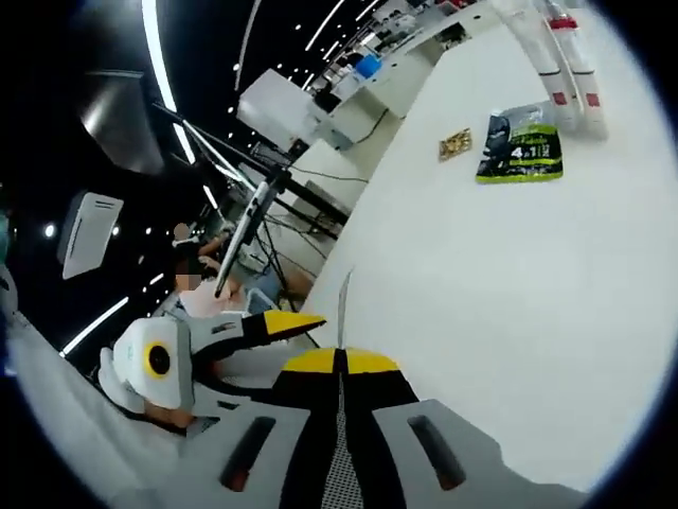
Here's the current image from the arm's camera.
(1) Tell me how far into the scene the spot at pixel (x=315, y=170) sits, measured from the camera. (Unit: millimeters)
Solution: 1878 mm
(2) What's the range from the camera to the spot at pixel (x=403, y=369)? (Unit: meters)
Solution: 0.194 m
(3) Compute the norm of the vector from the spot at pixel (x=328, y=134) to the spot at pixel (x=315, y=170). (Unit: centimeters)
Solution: 238.0 cm
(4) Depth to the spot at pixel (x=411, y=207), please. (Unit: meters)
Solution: 0.319 m
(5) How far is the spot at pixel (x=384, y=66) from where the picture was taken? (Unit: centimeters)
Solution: 206.3 cm
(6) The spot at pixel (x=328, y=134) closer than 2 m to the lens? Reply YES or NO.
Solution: NO
